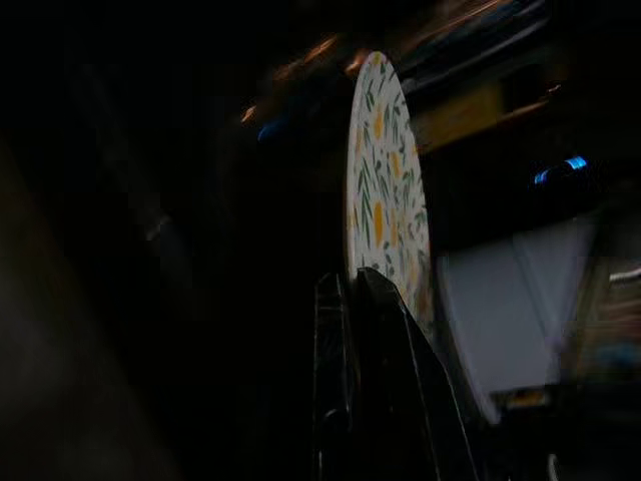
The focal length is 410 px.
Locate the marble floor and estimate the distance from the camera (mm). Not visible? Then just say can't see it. can't see it
Where in the image do you see the plate, and how far from the camera (in mm)? Not visible? Then just say can't see it. (386,210), 162mm
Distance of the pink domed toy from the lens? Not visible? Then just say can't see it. can't see it
Depth check: is the spot at pixel (331,337) in front of the spot at pixel (353,283) from the camera's point of view? True or false? true
Are the camera and the spot at pixel (372,197) less than 400mm apart? True or false? true
